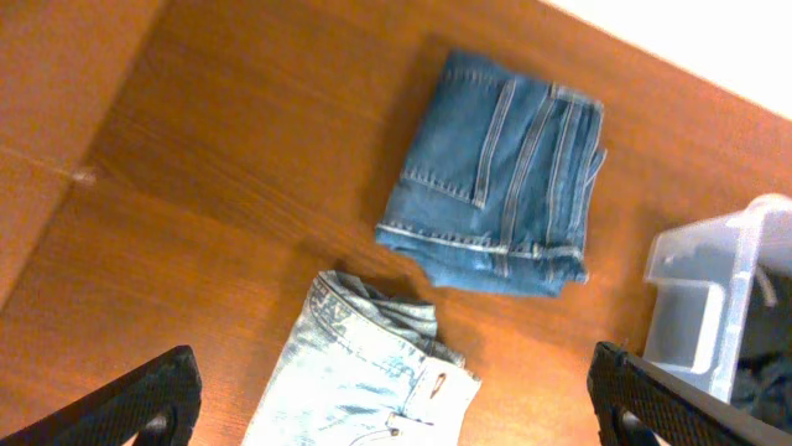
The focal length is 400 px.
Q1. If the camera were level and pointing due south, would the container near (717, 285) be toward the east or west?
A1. west

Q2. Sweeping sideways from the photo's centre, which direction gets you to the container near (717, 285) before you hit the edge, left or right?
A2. right

